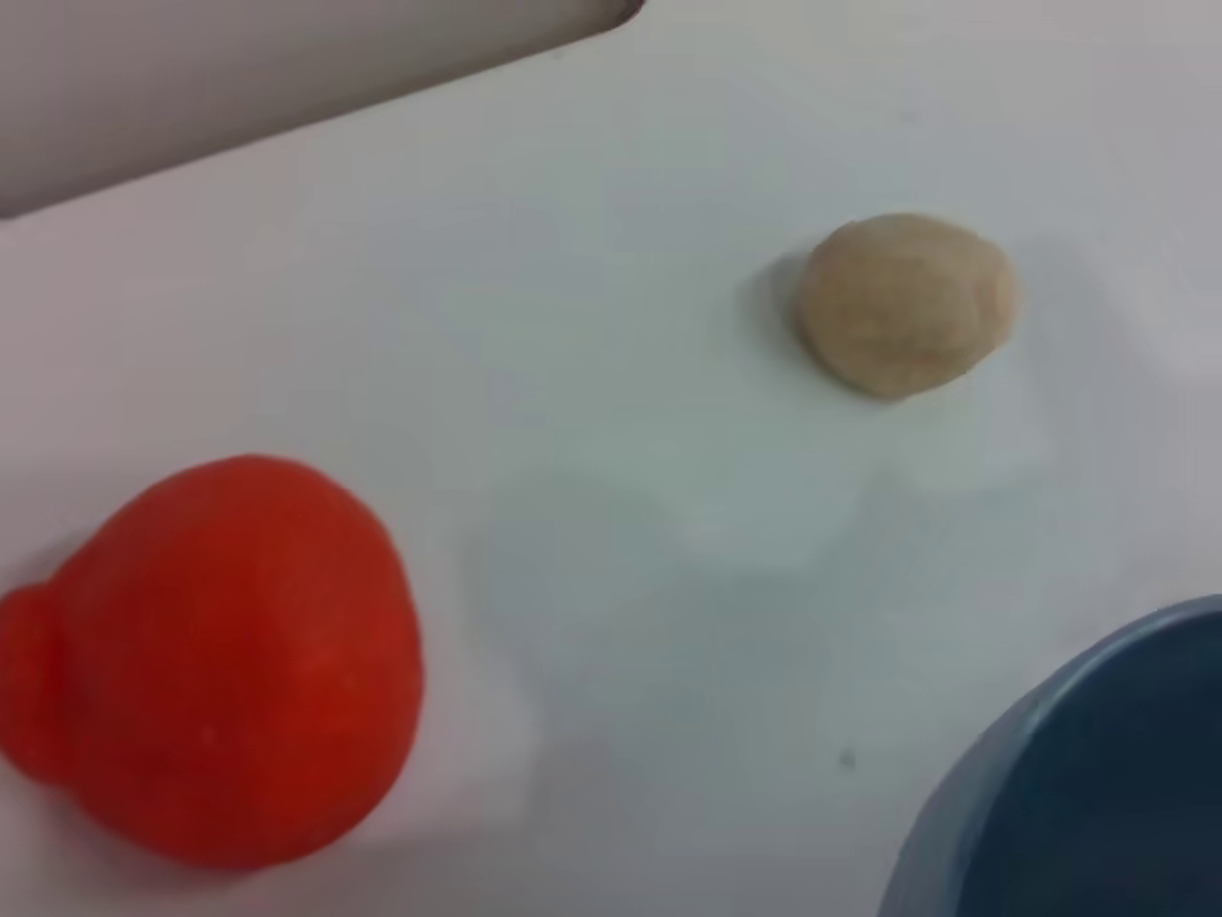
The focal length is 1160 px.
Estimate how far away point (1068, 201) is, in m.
0.445
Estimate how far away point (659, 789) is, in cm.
29.1
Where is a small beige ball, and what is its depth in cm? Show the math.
Position in the image: (907, 302)
Edge pixels: (811, 356), (993, 244)
Size in the image = √((993 - 811)² + (356 - 244)²) = 214 px
True size ≈ 6.4 cm
Depth = focal length · true size / size in the image = 1160 · 6.4 / 214 = 34.7 cm
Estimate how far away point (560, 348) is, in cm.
34.1
